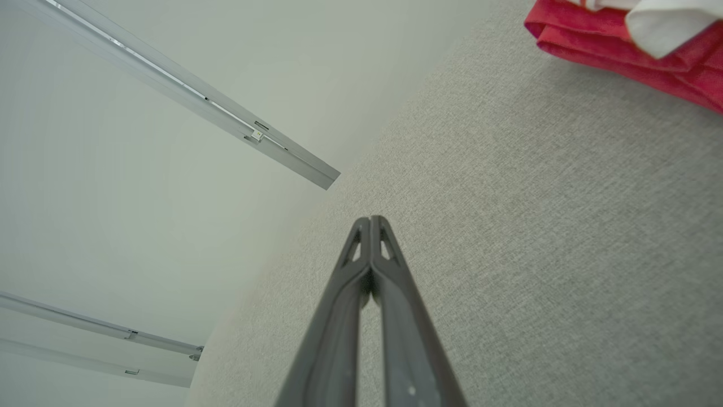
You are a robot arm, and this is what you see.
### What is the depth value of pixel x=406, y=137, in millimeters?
Somewhere near 338 millimeters.

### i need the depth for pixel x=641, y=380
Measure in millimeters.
That's 104 millimeters.

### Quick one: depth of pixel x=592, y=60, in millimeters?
Approximately 155 millimeters.

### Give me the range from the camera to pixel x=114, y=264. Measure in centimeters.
Its depth is about 59.4 centimeters.

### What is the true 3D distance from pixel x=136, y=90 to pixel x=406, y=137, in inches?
I'd say 18.4 inches.

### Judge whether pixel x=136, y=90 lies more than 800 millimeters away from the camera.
no

